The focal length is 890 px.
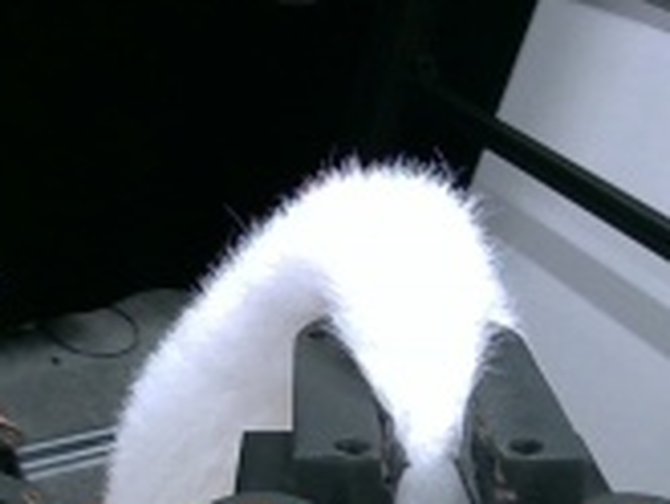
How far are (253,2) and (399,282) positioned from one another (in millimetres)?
1591

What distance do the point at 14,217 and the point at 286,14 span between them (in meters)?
0.622

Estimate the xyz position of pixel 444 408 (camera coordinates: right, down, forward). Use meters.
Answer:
(0.012, 0.017, 0.094)

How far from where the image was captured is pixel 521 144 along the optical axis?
50.88 inches

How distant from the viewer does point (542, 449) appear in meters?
0.079

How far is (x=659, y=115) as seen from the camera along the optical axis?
4.659ft

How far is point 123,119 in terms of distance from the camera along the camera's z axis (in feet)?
5.294

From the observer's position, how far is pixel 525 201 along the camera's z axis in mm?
1647

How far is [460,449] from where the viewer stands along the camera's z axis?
9.1 centimetres

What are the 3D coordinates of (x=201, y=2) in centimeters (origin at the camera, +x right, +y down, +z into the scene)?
(-23.3, -43.0, 157.1)

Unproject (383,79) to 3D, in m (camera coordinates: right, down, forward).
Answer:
(0.077, -0.270, 1.423)

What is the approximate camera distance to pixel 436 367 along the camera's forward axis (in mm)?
97

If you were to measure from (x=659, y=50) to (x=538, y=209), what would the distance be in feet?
1.143

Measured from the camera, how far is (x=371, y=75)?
1.442 meters

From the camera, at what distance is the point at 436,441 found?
0.301 ft

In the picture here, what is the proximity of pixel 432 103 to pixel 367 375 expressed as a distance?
4.439 feet

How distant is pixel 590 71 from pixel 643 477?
701mm

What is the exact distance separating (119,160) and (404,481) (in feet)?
5.339
